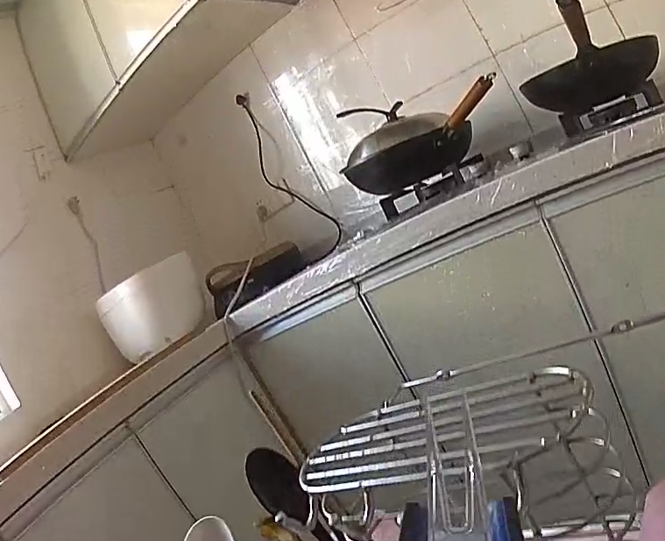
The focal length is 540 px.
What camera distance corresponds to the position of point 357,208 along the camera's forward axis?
1.668 meters

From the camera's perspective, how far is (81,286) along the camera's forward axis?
5.310ft

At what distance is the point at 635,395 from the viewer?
831mm

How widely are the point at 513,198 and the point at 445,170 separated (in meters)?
0.375

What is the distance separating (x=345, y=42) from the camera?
59.87 inches

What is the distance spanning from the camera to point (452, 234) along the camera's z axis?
3.047 ft

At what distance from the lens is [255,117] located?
175.7 cm

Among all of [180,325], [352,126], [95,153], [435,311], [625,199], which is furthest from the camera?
[95,153]

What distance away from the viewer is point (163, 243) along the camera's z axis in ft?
6.322

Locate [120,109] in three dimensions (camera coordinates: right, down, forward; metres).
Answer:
(-0.701, -0.537, 1.610)

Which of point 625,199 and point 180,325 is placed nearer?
point 625,199

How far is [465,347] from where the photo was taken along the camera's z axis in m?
0.983

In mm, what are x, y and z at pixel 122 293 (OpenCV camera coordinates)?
(-585, 39, 1420)

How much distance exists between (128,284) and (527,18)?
124.3 centimetres

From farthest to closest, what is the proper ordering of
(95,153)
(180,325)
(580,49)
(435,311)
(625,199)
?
1. (95,153)
2. (180,325)
3. (435,311)
4. (580,49)
5. (625,199)

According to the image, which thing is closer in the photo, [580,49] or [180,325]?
[580,49]

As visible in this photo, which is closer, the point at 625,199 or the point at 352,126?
the point at 625,199

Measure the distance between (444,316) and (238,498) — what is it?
60.2 centimetres

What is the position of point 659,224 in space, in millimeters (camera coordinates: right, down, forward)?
(498, -92, 733)

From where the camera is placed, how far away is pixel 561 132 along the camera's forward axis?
4.213 feet

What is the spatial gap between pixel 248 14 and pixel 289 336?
95.9cm

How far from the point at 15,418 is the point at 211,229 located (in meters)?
0.984

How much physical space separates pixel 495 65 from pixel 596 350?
83.9cm
